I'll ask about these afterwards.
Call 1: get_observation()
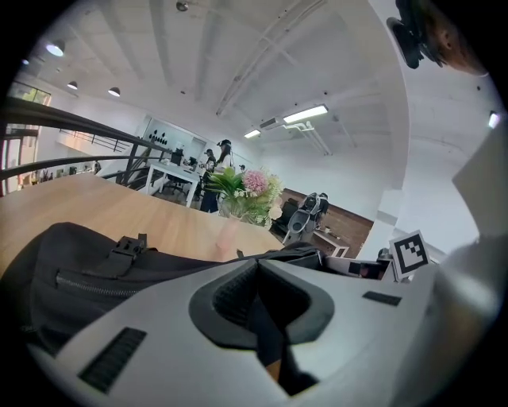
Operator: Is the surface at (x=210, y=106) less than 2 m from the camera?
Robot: nope
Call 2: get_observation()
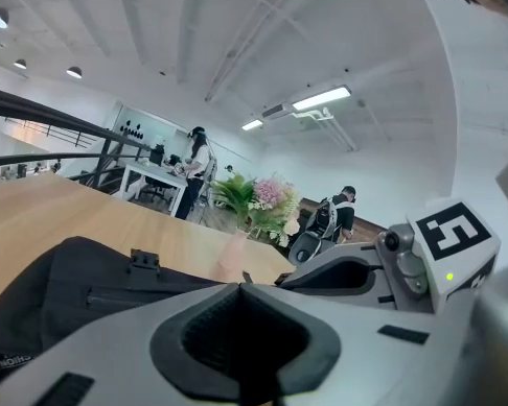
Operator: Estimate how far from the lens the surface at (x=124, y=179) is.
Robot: It's about 1.45 m away.
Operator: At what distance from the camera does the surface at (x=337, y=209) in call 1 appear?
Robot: That's 2.54 m.
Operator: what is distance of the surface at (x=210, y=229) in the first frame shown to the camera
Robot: Estimated at 0.50 m.
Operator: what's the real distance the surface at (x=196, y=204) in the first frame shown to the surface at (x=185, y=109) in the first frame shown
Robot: 4.36 m
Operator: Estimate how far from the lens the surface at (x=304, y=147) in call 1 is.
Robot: Close to 3.75 m.
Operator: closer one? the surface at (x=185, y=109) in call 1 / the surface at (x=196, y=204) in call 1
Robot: It looks like the surface at (x=196, y=204) in call 1 is nearer.
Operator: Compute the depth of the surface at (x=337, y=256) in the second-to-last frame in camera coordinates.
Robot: About 2.20 m from the camera.
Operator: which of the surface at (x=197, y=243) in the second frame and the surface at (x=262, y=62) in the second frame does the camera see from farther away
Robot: It would be the surface at (x=262, y=62) in the second frame.
